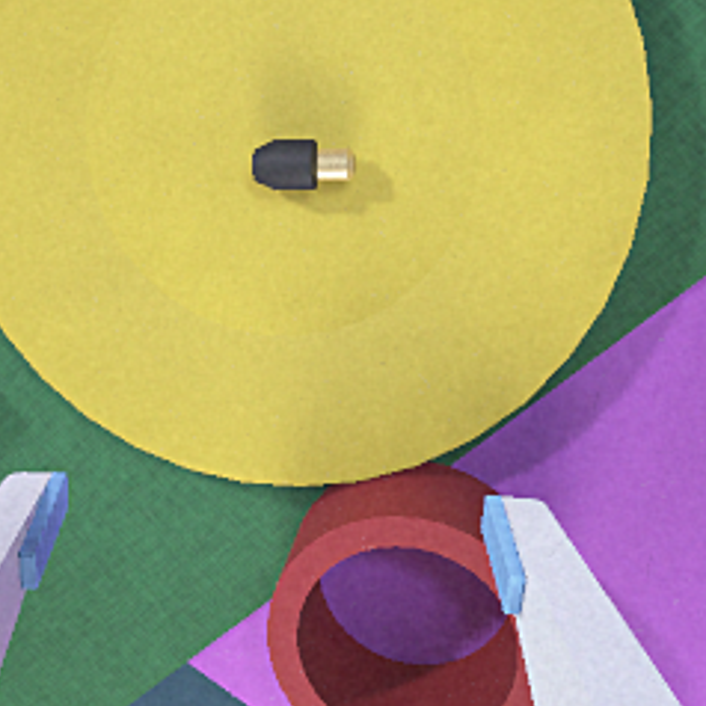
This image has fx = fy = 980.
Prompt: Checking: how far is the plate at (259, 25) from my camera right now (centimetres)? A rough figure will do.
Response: Depth: 34 cm.

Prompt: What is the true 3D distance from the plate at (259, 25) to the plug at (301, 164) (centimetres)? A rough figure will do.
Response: I'd say 5 cm.

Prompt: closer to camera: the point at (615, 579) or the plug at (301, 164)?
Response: That would be the plug at (301, 164).

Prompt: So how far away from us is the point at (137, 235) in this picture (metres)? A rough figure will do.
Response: Close to 0.37 m.

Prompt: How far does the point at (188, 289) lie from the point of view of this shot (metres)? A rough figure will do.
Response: About 0.37 m.

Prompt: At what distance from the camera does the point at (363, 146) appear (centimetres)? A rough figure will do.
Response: 34 cm.

